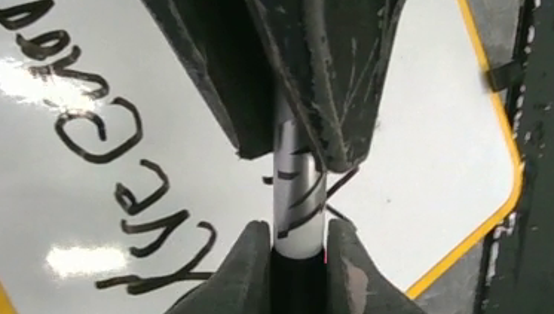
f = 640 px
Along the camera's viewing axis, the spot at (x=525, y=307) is 0.423 meters out.
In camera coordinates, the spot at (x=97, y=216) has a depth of 0.234 meters.
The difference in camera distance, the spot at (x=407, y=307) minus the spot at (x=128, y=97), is -0.149 meters.
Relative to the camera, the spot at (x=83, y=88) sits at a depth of 0.234 meters.
